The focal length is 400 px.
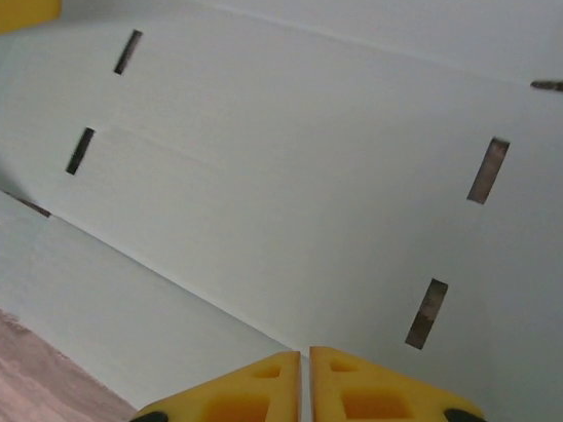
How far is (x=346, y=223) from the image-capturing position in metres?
0.129

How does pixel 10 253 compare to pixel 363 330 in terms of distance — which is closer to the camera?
pixel 363 330

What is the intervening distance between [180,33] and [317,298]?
0.388ft

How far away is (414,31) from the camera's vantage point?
0.425 ft

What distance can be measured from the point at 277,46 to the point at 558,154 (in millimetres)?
99

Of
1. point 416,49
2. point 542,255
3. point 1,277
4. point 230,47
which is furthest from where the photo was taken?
point 1,277

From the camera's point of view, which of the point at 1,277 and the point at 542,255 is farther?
the point at 1,277

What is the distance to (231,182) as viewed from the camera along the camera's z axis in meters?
0.147

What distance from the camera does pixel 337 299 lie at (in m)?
0.127

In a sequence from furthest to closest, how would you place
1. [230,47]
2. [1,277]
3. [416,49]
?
[1,277] → [230,47] → [416,49]

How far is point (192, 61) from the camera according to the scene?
16.0cm

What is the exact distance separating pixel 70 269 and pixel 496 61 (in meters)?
0.175

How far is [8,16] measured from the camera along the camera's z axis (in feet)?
0.395

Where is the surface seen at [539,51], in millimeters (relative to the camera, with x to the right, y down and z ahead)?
(77, -47, 115)

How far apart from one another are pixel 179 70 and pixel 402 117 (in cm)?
9.0

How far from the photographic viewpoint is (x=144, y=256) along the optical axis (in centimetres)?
15.6

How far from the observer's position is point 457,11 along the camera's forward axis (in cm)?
12.5

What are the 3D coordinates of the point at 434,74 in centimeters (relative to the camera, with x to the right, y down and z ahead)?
(4.9, -4.3, 12.6)

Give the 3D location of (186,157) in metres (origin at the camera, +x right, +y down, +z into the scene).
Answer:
(-0.036, -0.020, 0.155)

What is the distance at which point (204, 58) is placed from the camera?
6.23 inches

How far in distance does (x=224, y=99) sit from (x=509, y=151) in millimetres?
99

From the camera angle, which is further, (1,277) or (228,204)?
(1,277)
